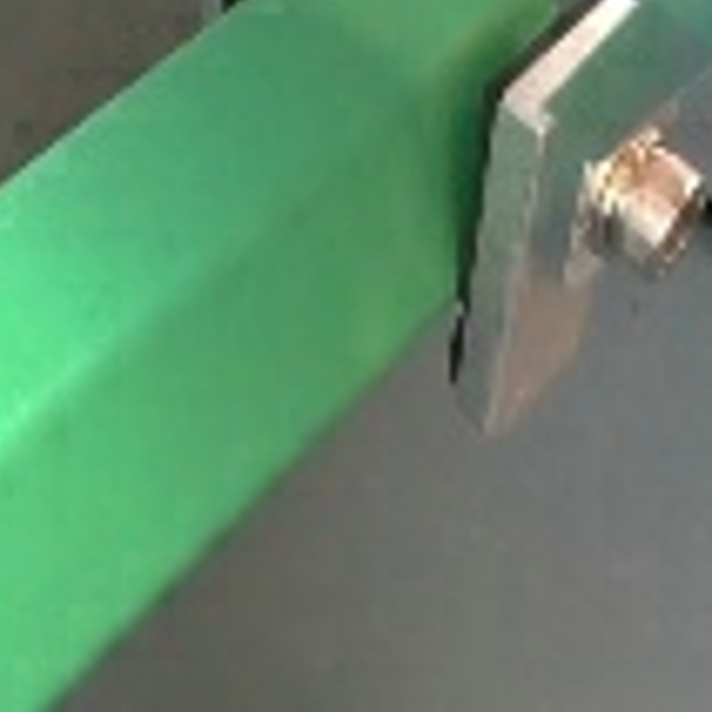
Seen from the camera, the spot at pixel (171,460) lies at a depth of 12 cm.
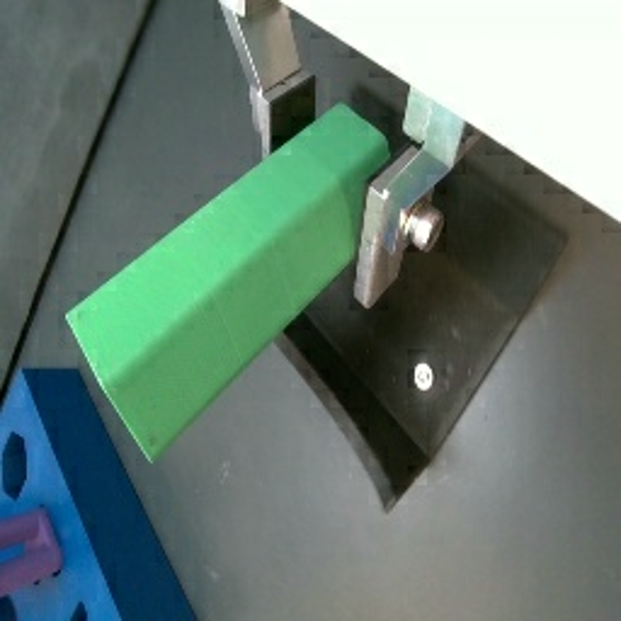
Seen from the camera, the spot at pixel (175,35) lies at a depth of 33 cm.
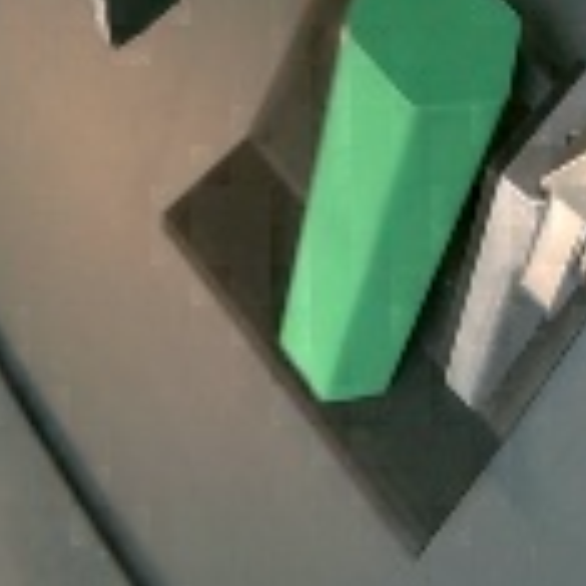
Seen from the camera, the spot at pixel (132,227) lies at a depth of 32 cm.
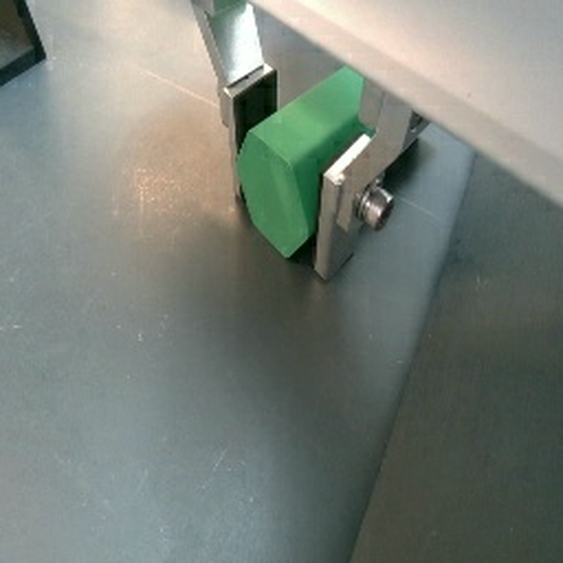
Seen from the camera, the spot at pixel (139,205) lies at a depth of 16 cm.
